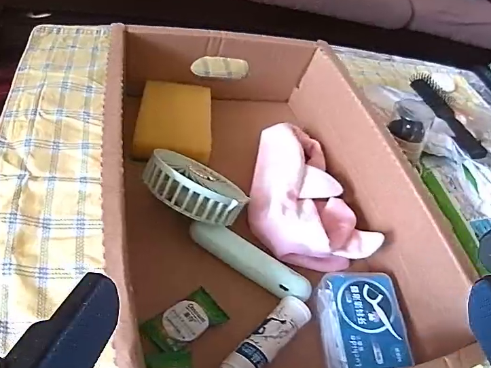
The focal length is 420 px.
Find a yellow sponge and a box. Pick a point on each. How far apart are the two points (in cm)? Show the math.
Yellow sponge: at (176, 115), depth ≈ 39.3 cm
Box: at (297, 81), depth ≈ 48.4 cm
Difference across the image ≈ 12.7 cm
Depth difference = 48.4 - 39.3 = 9.1 cm
Straight-line distance = √(difference across the image² + depth difference²) = √(12.7² + 9.1²) = 15.6 cm
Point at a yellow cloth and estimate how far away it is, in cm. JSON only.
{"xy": [37, 234], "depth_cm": 28.2}
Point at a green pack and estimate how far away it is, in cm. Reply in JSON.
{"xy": [191, 316], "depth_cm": 27.2}
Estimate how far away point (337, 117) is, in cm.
41.8
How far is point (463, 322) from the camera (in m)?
0.259
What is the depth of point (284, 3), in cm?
108.4
